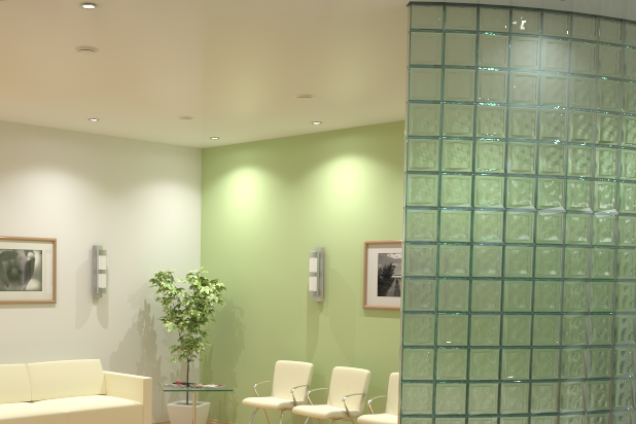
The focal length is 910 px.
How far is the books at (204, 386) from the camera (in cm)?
976.7
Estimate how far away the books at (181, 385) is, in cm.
983.8
